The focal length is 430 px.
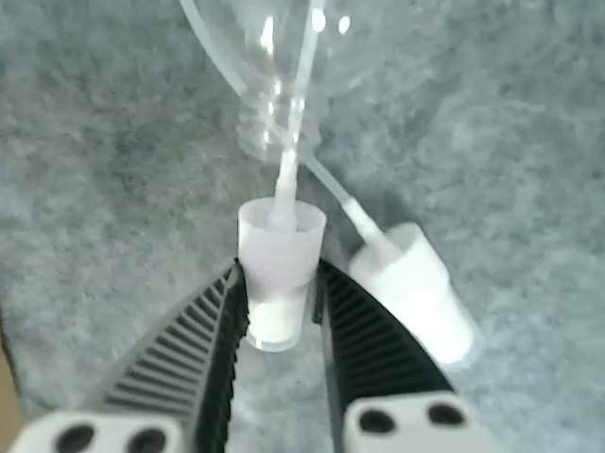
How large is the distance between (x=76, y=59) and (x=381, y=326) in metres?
0.117

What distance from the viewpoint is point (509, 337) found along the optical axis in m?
0.149

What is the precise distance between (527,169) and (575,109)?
2.1 cm

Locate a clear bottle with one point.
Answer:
(284, 66)

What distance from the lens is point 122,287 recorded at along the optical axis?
0.150 meters

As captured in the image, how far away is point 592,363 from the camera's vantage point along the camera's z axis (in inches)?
5.93

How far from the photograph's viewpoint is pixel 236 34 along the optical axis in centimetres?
11.7

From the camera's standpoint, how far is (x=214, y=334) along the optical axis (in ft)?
0.326

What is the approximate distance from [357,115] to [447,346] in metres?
0.074

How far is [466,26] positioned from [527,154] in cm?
4.2

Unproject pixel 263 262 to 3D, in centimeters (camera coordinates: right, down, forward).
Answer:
(-1.0, 0.9, 11.5)

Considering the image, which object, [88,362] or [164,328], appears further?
[88,362]

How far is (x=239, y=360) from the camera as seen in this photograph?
0.158 m

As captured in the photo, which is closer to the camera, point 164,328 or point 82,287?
point 164,328

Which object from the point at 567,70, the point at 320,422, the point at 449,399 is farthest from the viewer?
the point at 320,422

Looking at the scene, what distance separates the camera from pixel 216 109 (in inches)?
5.12

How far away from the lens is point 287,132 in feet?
0.385

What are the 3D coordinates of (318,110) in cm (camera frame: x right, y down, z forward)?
(0.5, -3.5, 12.7)
